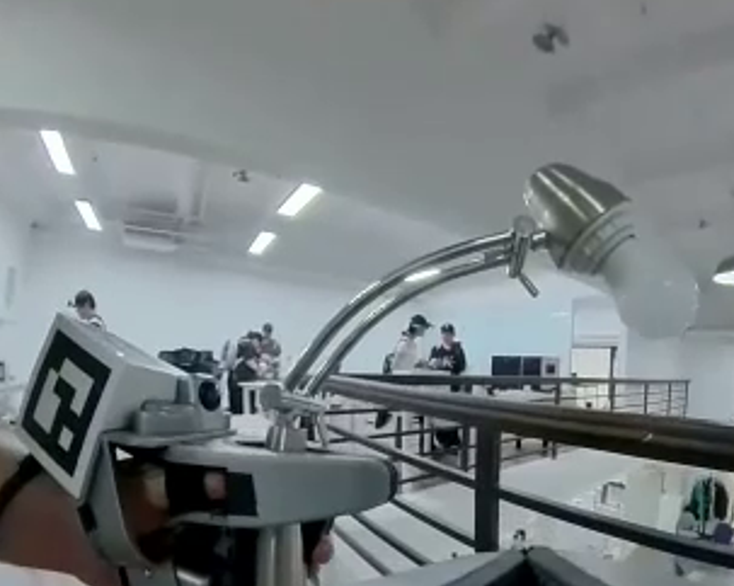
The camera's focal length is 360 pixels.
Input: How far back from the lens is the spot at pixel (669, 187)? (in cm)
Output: 349.1 cm
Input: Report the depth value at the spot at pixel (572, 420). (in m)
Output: 0.620 m
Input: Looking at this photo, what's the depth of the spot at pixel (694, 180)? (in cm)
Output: 317.8 cm
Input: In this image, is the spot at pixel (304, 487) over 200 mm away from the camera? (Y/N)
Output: N
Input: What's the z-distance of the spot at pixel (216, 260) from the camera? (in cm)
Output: 732.2 cm
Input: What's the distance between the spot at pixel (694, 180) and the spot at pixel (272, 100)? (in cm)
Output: 438.1 cm
